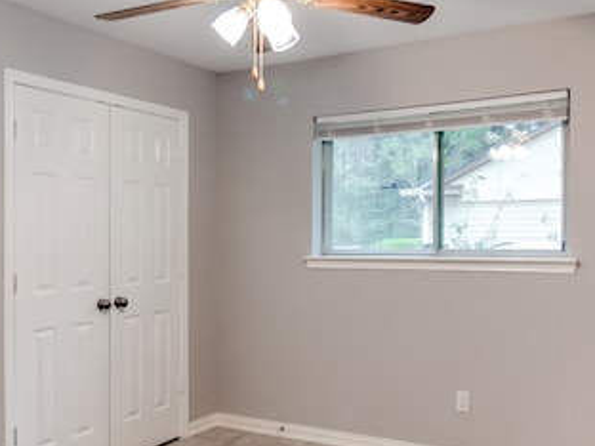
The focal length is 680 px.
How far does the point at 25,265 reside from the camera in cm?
335

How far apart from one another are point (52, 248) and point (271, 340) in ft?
5.38

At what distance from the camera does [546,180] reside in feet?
12.4

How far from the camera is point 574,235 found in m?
3.60

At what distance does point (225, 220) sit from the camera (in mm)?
4729

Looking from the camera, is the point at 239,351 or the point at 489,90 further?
the point at 239,351

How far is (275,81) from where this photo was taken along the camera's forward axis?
4.51 m

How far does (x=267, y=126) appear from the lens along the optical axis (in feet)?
15.0

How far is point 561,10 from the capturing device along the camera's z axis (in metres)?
3.47

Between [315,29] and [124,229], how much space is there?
158 cm

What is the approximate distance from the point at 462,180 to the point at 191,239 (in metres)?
1.78

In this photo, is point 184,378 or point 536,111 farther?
point 184,378

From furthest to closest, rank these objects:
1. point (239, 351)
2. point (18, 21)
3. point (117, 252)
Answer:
point (239, 351), point (117, 252), point (18, 21)

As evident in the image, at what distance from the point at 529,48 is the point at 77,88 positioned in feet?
8.02

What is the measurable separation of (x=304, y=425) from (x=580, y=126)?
244 cm

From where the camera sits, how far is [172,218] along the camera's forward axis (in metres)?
4.38

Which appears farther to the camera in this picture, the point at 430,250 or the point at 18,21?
the point at 430,250

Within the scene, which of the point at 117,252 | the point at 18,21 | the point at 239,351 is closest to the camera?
the point at 18,21

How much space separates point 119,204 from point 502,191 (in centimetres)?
220

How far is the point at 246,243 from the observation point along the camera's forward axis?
464cm

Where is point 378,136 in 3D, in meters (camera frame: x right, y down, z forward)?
(0.50, -0.54, 4.23)

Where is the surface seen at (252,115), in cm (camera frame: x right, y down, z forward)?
(-31, -73, 463)

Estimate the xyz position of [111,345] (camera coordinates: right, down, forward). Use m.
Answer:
(-1.07, 0.71, 3.90)
